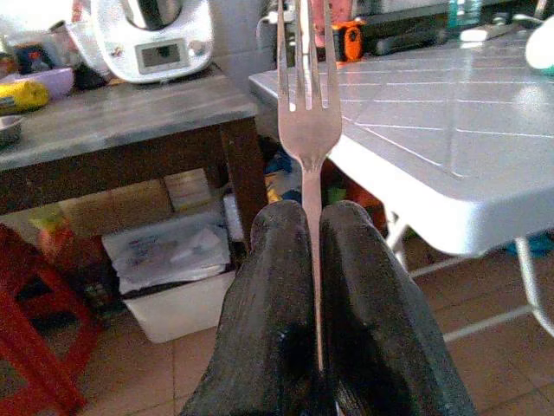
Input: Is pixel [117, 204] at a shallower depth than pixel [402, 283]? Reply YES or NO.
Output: NO
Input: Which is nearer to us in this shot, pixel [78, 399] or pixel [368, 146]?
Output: pixel [368, 146]
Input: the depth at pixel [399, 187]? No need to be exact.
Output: 28 centimeters
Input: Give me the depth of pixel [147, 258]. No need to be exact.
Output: 103 centimeters
